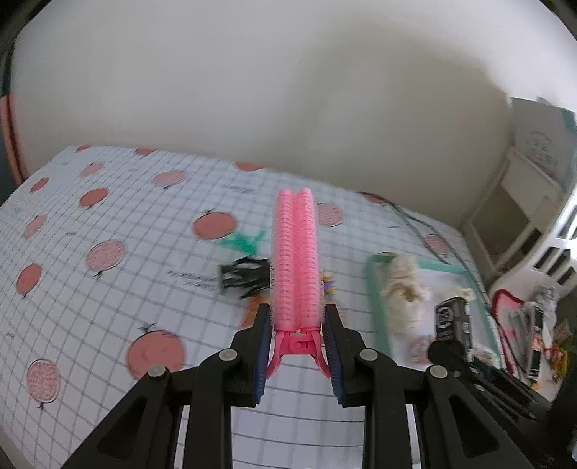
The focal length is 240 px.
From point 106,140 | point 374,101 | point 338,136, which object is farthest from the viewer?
point 106,140

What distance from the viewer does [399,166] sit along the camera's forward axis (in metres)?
0.53

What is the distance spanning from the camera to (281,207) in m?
0.13

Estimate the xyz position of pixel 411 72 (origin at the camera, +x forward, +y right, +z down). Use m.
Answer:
(0.373, 0.262, -0.360)

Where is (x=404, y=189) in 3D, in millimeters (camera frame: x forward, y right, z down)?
(564, 304, -122)

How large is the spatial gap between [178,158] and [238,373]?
1.740 ft

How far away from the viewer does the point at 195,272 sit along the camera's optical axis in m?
0.29

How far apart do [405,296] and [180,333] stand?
0.28 metres

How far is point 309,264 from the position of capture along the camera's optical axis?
0.369ft

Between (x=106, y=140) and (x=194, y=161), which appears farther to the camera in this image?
(x=106, y=140)

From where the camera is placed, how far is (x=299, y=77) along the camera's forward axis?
436mm

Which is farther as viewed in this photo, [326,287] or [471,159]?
[471,159]

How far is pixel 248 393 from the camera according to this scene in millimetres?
63

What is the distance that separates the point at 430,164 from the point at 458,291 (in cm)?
35.5

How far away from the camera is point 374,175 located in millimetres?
560

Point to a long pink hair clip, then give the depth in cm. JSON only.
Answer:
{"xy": [296, 259], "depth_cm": 11.6}

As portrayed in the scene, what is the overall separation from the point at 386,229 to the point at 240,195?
0.28 m

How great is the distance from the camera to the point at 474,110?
1.228 ft
